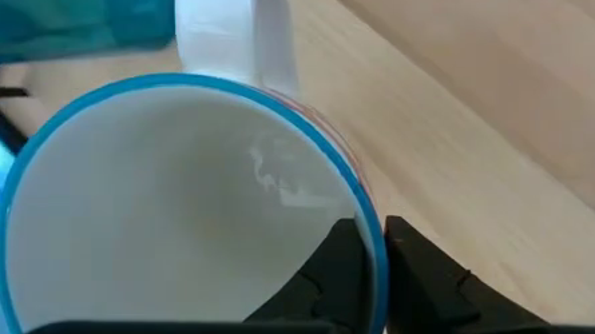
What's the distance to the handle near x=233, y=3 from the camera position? around 0.098 m
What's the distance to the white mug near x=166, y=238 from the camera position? around 0.132 m
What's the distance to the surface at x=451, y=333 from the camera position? around 0.055 m
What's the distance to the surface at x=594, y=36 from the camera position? around 0.301 m
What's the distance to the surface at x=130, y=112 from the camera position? around 0.104 m
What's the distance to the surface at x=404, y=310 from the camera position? around 0.076 m
